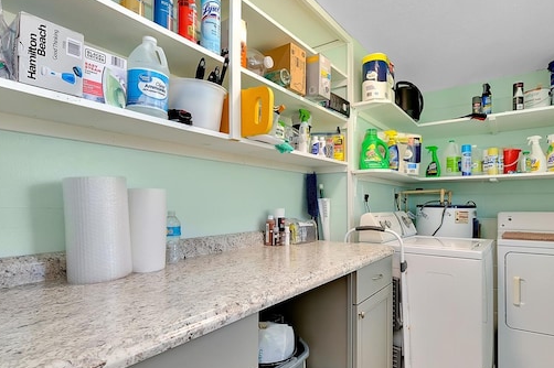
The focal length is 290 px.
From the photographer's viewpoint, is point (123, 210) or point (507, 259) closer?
point (123, 210)

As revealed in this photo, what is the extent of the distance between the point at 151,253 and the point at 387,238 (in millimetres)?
1475

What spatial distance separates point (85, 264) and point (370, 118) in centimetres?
213

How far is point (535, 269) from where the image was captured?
6.02 ft

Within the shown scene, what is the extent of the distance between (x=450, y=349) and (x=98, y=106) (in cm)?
194

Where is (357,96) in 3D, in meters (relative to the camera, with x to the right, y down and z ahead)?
(0.61, -0.65, 2.22)

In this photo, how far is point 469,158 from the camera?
2.37m

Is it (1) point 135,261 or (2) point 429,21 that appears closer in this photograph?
(1) point 135,261

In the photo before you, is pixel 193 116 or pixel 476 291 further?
pixel 476 291

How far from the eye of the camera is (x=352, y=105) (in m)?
2.09

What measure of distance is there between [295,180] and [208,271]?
3.49 feet

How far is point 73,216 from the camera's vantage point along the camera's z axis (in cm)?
93

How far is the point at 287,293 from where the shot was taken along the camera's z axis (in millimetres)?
852

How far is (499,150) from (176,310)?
2.71 metres

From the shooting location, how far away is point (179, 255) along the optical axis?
127cm

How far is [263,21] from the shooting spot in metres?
1.45

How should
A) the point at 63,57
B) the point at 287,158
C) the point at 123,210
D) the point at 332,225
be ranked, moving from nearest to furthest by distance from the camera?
the point at 63,57 → the point at 123,210 → the point at 287,158 → the point at 332,225

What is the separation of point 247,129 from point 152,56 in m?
0.39

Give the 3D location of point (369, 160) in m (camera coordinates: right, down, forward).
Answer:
(0.65, -0.16, 2.02)

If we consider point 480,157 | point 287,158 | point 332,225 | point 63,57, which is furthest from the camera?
point 480,157

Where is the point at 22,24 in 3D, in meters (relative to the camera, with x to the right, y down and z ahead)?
(-0.59, -0.37, 0.77)

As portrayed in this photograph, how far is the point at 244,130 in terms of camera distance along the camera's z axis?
4.03 ft

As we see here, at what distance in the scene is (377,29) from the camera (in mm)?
2023
